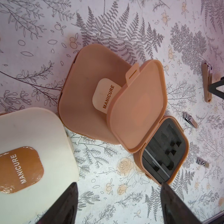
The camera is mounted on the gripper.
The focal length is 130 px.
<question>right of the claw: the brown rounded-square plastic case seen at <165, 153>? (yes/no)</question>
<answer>Yes</answer>
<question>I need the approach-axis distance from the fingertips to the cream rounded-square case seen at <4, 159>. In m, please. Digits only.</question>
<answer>0.027</answer>
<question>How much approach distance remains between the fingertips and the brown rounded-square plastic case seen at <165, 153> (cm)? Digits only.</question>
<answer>11.8</answer>
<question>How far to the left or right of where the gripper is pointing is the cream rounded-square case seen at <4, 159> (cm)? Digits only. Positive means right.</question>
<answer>-11.1</answer>
